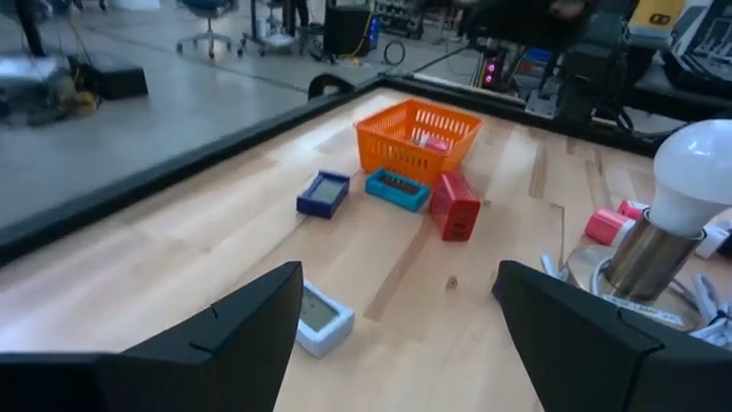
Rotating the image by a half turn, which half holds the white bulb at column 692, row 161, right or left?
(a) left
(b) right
a
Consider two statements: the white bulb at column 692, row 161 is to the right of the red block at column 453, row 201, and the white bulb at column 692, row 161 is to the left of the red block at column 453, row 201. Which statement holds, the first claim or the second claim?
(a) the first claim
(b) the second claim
a
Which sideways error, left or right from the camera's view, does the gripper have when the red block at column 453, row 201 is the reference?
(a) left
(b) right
a
